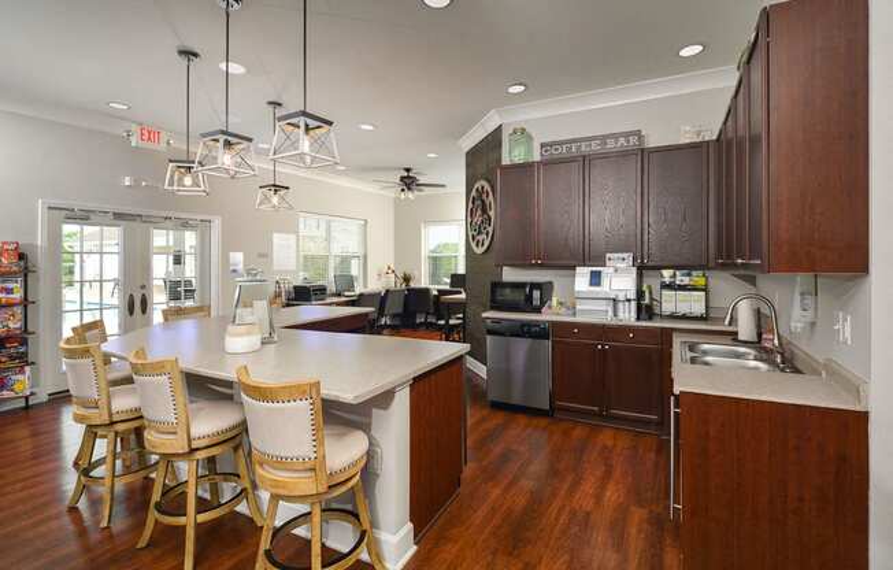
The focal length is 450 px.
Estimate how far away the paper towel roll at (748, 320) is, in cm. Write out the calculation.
Edges: (745, 299), (748, 342)
True span ≈ 27.9 cm
Span in the image = √((748 - 745)² + (342 - 299)²) = 43 px
Depth = focal length · true span / span in the image = 450 · 27.9 / 43 = 292.0 cm
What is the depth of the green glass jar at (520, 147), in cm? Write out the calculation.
Edges: (519, 126), (519, 162)
True span ≈ 34.9 cm
Span in the image = 162 - 126 = 36 px
Depth = focal length · true span / span in the image = 450 · 34.9 / 36 = 436.2 cm
